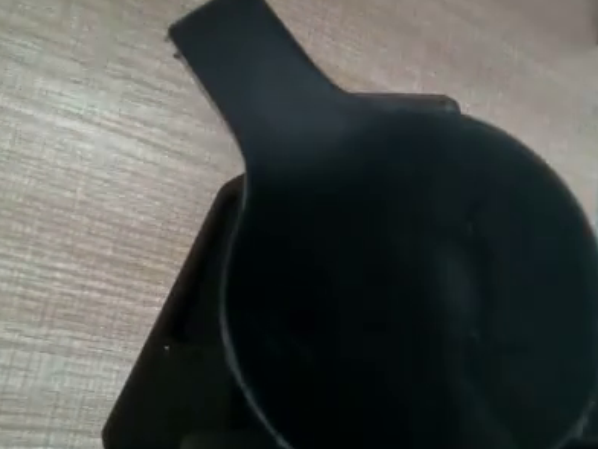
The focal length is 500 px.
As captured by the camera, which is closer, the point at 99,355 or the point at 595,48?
the point at 99,355

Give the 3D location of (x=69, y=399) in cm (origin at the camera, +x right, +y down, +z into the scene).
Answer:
(-6.9, 5.3, 14.8)

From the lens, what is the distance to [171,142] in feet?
0.541

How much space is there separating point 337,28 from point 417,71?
4.2 cm

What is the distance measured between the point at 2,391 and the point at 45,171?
0.065 m

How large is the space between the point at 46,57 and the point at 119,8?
1.13 inches

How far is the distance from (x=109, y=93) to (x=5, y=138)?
0.109 ft

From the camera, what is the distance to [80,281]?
0.494 ft

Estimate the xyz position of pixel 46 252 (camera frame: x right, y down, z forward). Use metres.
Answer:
(-0.075, 0.008, 0.146)

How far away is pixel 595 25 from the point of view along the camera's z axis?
0.277 metres

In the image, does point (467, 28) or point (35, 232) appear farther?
point (467, 28)

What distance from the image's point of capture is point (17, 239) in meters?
0.143

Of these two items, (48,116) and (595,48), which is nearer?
(48,116)

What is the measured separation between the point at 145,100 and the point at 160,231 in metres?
0.043

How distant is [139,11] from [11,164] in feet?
0.211

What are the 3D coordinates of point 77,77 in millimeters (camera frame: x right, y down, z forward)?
(-69, -46, 152)

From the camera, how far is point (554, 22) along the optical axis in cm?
26.1

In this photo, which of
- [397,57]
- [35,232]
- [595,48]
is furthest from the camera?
[595,48]

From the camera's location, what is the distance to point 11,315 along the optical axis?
142 mm

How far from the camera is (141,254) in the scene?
0.522 feet

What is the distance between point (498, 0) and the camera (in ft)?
0.792

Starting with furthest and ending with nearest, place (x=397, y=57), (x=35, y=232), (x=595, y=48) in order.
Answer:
1. (x=595, y=48)
2. (x=397, y=57)
3. (x=35, y=232)

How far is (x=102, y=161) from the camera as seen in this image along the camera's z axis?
15.5 cm
